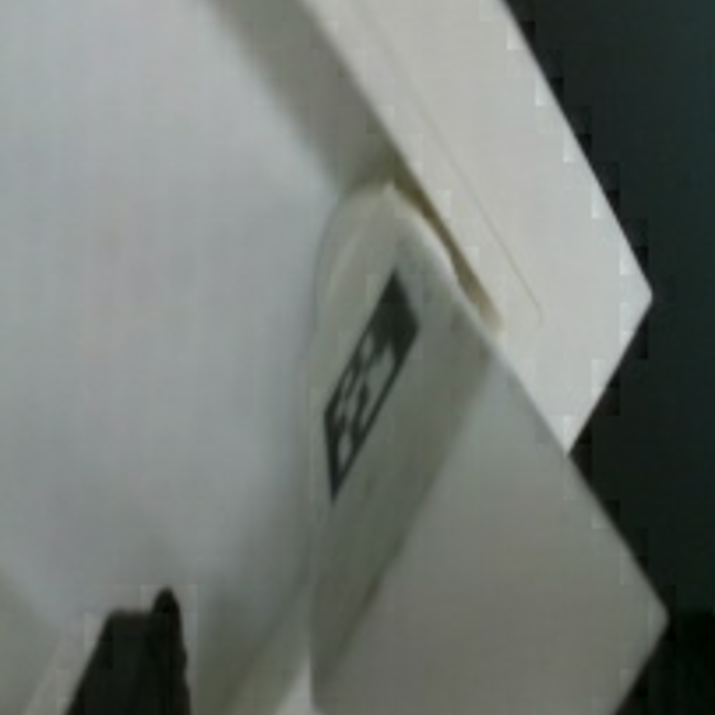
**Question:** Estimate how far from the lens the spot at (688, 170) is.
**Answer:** 16.0 centimeters

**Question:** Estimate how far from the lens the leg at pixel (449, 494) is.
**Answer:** 6.1 centimeters

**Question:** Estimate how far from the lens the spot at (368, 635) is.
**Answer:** 6.3 centimeters

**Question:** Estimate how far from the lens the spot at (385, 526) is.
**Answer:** 6.7 centimeters

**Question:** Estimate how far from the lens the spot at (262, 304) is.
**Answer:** 15.3 centimeters

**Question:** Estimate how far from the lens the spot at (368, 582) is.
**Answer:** 6.5 centimeters

